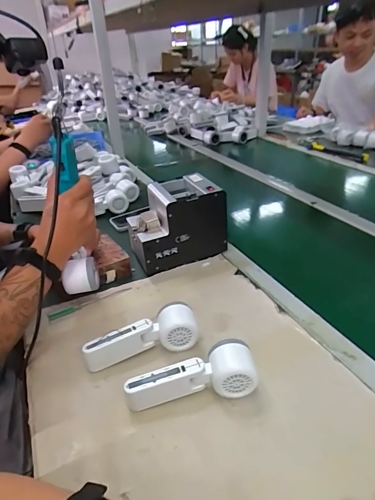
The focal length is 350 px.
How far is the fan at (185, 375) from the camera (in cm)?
45.5
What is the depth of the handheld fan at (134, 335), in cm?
52.3
